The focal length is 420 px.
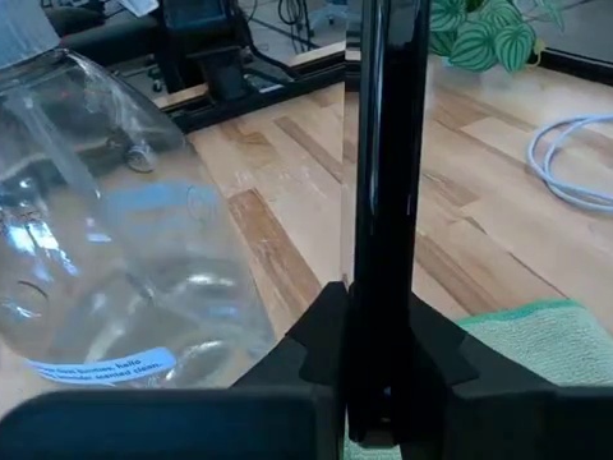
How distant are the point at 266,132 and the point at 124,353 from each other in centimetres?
40.9

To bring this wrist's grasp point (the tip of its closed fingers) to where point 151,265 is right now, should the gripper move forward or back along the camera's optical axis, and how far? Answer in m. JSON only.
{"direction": "forward", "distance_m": 0.047}

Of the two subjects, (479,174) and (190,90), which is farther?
(190,90)

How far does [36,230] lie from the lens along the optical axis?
0.495ft

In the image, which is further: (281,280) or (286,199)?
(286,199)

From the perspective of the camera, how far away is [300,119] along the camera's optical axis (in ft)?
1.762

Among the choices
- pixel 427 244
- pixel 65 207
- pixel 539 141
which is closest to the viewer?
pixel 65 207

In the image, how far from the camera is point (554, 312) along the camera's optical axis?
0.221m

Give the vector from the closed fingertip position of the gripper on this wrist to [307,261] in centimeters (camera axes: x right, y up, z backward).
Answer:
(-1.6, -0.6, -21.6)

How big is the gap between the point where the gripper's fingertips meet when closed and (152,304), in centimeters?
8.7

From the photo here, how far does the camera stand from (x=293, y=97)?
599mm

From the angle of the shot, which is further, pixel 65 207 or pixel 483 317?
pixel 483 317

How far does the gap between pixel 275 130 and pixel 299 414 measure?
0.513 metres

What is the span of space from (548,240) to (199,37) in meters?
0.454

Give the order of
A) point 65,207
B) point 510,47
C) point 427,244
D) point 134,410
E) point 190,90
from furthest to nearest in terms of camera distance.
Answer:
point 190,90, point 510,47, point 427,244, point 65,207, point 134,410

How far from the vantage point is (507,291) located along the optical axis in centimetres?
26.0

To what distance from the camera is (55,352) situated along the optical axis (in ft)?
0.521

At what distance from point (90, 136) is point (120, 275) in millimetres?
52

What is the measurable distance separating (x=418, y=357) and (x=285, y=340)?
0.023 meters

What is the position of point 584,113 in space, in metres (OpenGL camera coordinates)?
(0.295, 0.124, -0.415)

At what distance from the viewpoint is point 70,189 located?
0.150 meters

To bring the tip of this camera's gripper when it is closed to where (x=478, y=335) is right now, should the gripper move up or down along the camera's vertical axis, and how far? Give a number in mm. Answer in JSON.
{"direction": "down", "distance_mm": 40}

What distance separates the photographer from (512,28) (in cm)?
46.7

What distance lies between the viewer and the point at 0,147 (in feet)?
0.478

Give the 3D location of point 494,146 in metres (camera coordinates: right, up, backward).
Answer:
(0.188, 0.084, -0.398)

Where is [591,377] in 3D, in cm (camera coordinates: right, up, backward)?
(14.2, -7.4, -19.4)

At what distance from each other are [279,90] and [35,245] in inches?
18.95
